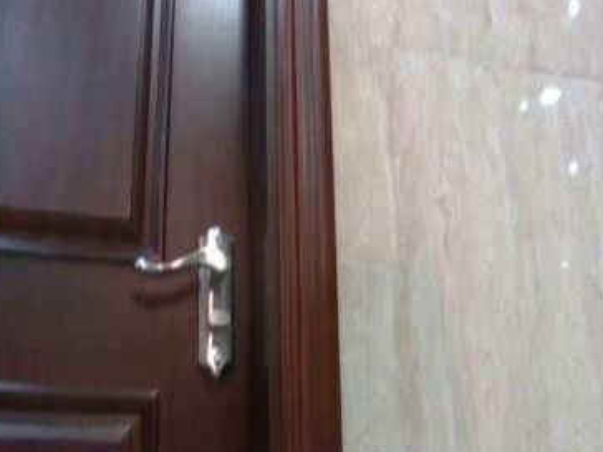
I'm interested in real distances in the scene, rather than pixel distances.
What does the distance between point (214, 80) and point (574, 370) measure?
548 mm

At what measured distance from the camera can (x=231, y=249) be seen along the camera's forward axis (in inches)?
28.14

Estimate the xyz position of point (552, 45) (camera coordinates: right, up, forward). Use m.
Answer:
(0.349, 0.188, 0.841)

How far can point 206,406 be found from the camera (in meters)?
0.65

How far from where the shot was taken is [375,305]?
2.125ft

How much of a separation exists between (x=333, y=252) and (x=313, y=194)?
0.186 ft

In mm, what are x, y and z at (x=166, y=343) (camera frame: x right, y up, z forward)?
(-171, -111, 659)

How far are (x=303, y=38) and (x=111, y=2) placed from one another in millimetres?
291

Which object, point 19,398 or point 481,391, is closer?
point 19,398

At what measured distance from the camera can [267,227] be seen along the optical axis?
65.7 cm

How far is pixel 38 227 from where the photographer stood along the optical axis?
65.0 centimetres

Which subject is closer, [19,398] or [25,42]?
[19,398]

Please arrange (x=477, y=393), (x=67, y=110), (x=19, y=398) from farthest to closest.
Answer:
(x=67, y=110)
(x=477, y=393)
(x=19, y=398)

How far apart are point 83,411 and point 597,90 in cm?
77.6

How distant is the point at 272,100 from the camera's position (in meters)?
0.69

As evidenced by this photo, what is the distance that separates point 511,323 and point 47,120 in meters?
0.63

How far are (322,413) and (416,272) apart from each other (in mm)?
188

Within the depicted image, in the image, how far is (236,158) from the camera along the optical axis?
0.76m

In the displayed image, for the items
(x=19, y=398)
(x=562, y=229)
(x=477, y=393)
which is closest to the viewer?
(x=19, y=398)

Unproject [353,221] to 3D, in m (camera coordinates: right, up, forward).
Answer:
(0.060, 0.004, 0.670)

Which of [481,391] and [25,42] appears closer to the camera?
[481,391]

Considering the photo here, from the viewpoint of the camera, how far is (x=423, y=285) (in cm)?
67.4

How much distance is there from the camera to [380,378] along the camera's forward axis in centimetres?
62.5
